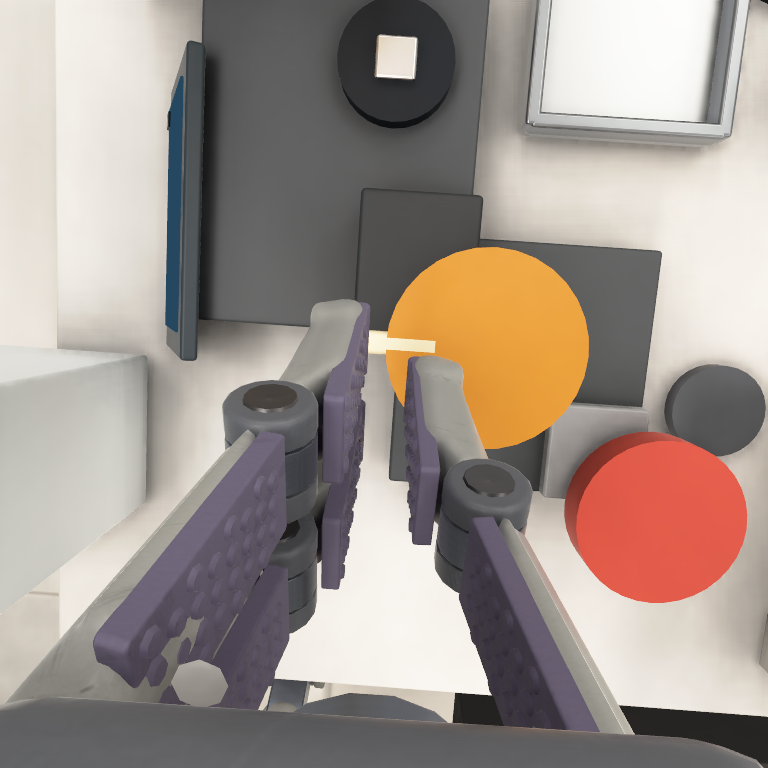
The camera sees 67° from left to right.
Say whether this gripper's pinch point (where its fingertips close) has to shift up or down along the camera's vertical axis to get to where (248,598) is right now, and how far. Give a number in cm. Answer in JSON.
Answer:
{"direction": "down", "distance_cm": 2.5}

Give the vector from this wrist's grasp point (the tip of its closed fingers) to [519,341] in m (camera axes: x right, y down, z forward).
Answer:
(0.047, -0.023, 0.067)

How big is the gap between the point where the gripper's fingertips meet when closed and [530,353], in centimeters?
8.7

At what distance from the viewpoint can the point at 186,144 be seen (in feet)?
0.84

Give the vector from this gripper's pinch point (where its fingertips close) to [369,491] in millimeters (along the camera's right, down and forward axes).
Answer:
(-9, 56, 215)

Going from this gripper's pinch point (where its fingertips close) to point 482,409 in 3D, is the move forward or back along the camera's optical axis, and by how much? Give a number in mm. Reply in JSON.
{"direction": "forward", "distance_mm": 71}

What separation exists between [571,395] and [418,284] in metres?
0.07

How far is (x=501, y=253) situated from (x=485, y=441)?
65 mm

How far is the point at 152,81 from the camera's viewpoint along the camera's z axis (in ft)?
1.05

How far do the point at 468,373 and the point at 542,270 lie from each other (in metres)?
0.04

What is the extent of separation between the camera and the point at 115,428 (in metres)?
0.30

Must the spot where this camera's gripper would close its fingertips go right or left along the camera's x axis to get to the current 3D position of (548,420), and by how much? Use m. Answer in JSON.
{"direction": "right", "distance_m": 0.058}

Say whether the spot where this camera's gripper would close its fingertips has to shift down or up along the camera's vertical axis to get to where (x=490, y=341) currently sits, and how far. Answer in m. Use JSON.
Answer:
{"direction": "up", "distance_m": 0.023}

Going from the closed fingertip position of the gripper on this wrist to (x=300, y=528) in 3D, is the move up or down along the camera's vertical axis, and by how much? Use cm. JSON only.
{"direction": "down", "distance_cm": 1.7}

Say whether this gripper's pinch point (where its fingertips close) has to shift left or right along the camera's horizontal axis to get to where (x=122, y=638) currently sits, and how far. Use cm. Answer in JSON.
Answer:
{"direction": "left", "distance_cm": 2.4}

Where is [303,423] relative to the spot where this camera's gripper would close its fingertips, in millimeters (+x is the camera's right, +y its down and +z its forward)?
(-12, -2, -45)

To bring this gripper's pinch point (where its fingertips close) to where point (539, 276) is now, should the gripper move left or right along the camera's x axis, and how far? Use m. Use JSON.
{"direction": "right", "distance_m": 0.053}

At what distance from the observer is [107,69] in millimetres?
319

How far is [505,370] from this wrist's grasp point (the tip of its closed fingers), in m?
0.08

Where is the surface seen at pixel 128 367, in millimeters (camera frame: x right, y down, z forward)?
(-139, -9, 315)
